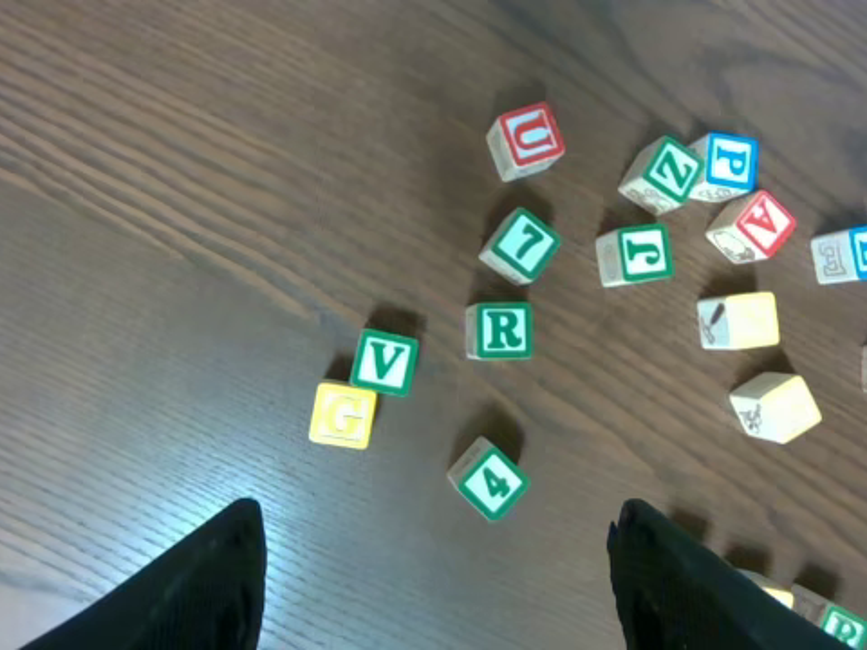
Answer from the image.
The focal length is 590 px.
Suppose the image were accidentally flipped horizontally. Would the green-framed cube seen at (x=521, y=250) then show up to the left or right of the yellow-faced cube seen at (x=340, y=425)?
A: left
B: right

A: left

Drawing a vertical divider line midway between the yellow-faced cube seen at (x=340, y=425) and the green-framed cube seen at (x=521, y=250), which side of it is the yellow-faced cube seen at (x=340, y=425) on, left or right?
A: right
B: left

B: left

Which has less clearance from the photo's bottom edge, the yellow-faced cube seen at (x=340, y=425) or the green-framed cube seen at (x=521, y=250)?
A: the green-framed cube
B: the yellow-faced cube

B: the yellow-faced cube

